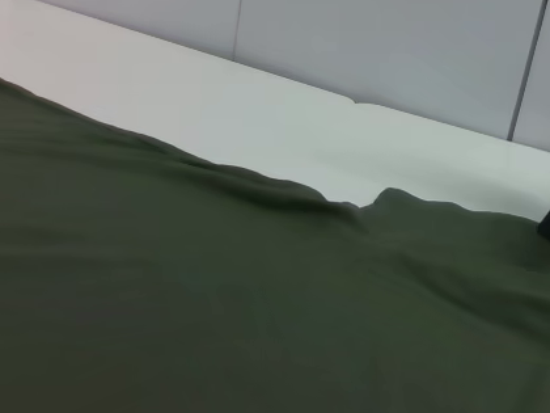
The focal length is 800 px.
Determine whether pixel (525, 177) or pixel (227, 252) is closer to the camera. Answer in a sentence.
Between pixel (525, 177) and pixel (227, 252), the one that comes first in depth is pixel (227, 252).
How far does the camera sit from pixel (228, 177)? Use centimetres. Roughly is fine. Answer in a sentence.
The depth at pixel (228, 177) is 63 centimetres.
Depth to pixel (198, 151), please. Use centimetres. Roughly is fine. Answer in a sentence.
The distance between the lens and pixel (198, 151) is 70 centimetres.
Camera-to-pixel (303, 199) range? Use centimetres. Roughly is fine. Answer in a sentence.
The depth of pixel (303, 199) is 60 centimetres.
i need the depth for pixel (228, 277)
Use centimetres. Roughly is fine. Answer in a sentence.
In this image, the depth of pixel (228, 277) is roughly 49 centimetres.
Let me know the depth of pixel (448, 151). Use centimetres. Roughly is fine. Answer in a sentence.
From where the picture was taken, pixel (448, 151) is about 82 centimetres away.
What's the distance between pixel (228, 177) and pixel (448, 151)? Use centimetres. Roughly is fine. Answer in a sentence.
The real-world distance between pixel (228, 177) and pixel (448, 151) is approximately 29 centimetres.
